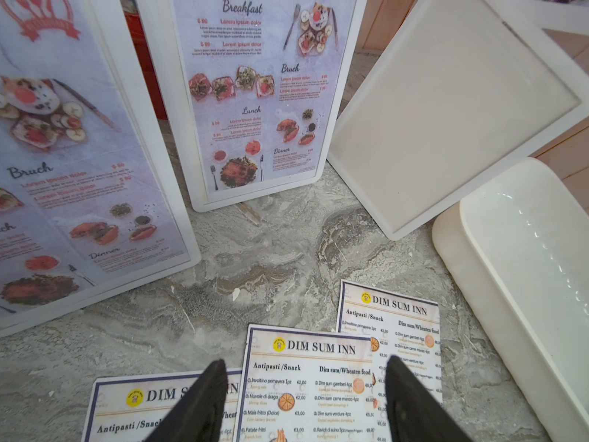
How big is the gap between the gripper tips and the menu holder seen at (253, 62)? I need it in cm.
Answer:
20.1
